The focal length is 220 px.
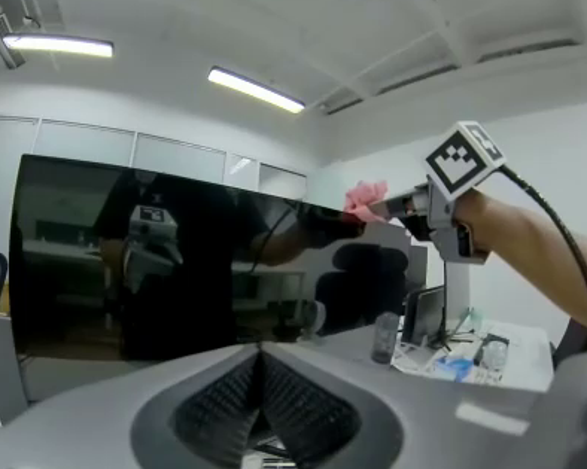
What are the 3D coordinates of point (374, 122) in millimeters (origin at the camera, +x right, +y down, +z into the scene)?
(1225, -1612, 3089)

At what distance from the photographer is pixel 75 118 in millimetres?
1588

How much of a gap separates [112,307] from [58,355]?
76mm

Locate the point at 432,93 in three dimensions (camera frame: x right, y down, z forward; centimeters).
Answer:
(183.3, -176.1, 244.4)

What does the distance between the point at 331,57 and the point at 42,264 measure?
3387mm

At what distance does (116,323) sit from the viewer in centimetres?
15.8

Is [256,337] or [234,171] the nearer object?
[256,337]

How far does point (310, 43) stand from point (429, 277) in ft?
9.890

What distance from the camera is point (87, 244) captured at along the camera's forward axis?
14.3 cm

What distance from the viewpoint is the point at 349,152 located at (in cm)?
337.8

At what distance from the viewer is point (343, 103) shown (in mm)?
3518

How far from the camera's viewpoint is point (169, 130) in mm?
2276

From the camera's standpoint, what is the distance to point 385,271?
1.348 feet

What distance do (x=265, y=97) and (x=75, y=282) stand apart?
104.50 inches

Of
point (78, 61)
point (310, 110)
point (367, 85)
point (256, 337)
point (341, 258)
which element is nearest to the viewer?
point (256, 337)

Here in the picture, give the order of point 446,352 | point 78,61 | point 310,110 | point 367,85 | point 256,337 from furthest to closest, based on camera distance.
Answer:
1. point 310,110
2. point 367,85
3. point 78,61
4. point 446,352
5. point 256,337

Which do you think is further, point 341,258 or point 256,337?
point 341,258

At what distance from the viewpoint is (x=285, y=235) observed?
270 millimetres

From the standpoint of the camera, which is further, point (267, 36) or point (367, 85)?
point (367, 85)

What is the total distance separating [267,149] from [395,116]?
1.849 m

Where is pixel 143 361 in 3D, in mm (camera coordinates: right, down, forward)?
(-142, 128, 172)

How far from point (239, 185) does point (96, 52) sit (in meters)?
2.202

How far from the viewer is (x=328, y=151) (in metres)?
3.739
